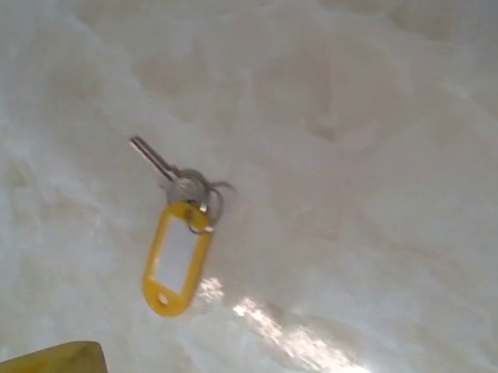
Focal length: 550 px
In the photo, does the yellow tag appear to the left of the hand? Return a boolean. Answer: true
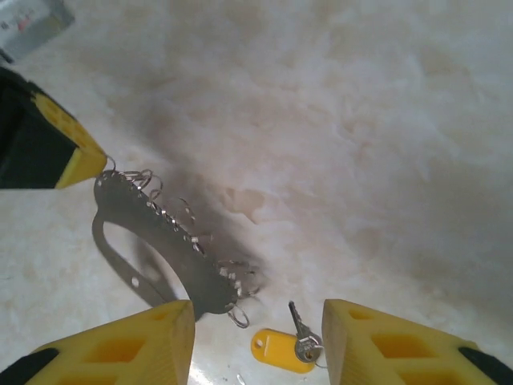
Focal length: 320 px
In the photo, does the small key appear to the left of the hand? Return a boolean. Answer: false
